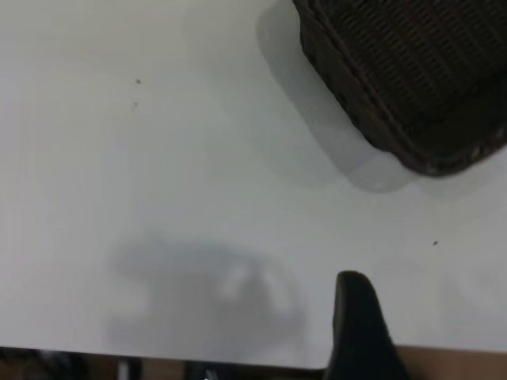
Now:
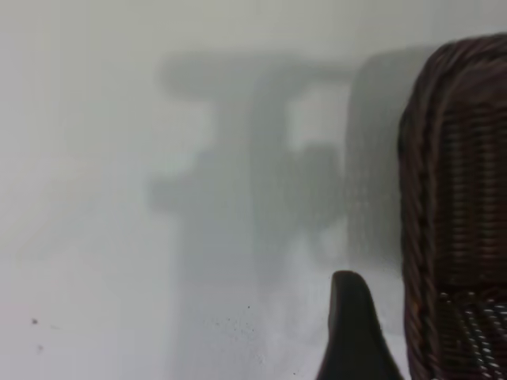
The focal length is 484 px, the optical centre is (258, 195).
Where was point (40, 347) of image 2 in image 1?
[134, 105]
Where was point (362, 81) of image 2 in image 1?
out of view
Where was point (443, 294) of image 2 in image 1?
on the gripper
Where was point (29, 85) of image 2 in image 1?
out of view
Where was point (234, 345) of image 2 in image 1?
[292, 141]
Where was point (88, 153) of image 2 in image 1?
out of view
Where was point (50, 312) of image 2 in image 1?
[151, 78]
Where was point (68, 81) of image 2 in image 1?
out of view
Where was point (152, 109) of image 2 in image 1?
out of view
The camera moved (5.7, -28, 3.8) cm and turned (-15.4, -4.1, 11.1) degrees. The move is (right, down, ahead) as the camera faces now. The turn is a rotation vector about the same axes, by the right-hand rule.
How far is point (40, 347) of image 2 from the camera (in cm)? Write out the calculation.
Same point in image 1: (134, 105)
Lens distortion: small
With the camera's turn undone = (134, 105) rotated by (15.4, 4.1, -11.1) degrees = (132, -11)
Parallax in y = -11 - 347 = -358 px
Pixels from centre = -11 - 195 = -206 px
Depth = (focal length * move down - pixels from centre * move ahead) / parallax = (484 * (-28) - (-206) * 3.8) / (-358) = (-13552 - (-782.8)) / (-358) = -12769.2 / (-358) = 35.7 cm
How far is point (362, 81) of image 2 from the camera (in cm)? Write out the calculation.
Same point in image 1: out of view, so can't triangulate
Depth by eye ~ 34.0 cm
